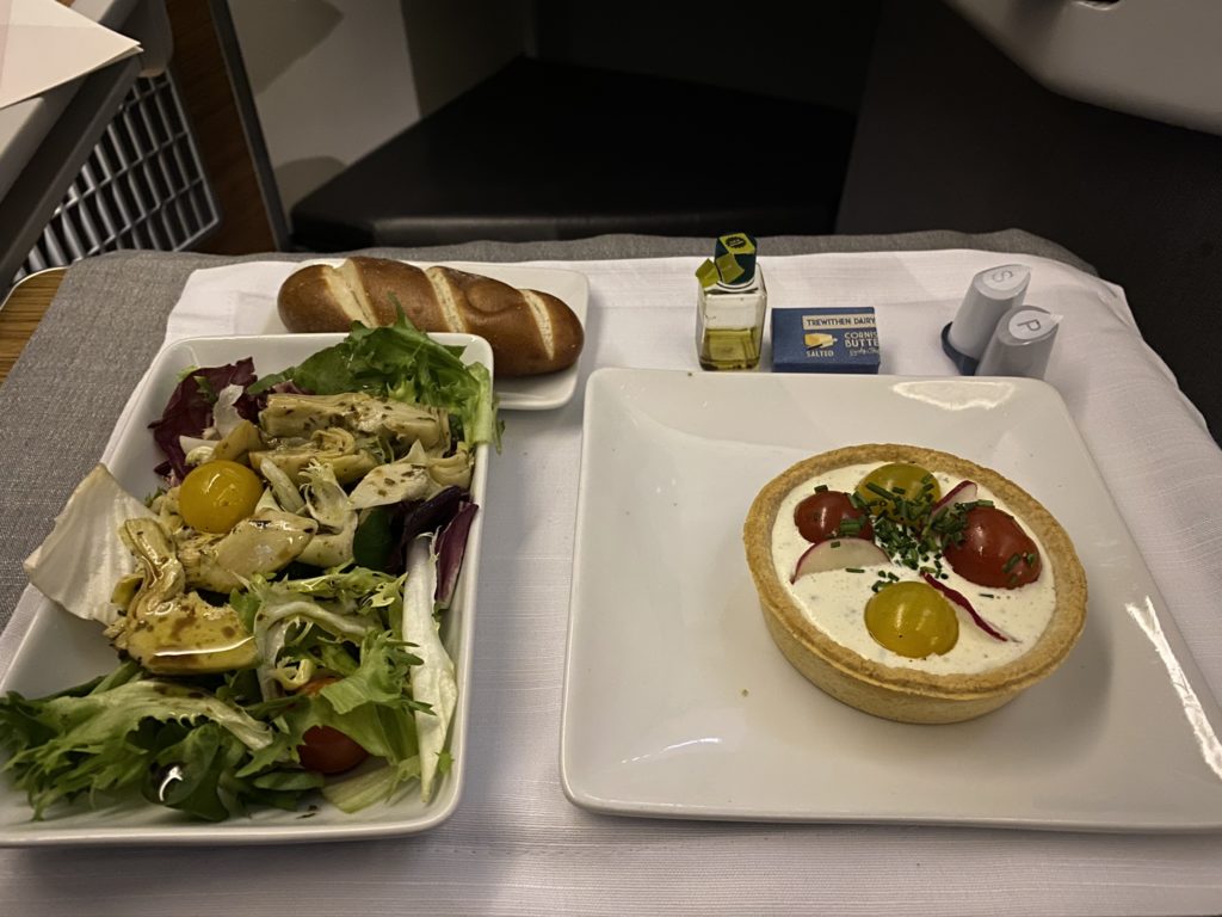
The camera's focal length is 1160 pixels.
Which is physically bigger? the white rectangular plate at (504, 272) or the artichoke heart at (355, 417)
the white rectangular plate
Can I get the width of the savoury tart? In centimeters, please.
11 centimetres
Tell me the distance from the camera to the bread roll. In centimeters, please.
47 centimetres
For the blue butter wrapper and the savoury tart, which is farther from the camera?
the blue butter wrapper
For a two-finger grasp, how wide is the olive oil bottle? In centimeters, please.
3 centimetres
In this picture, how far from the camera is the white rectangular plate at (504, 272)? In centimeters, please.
51 centimetres
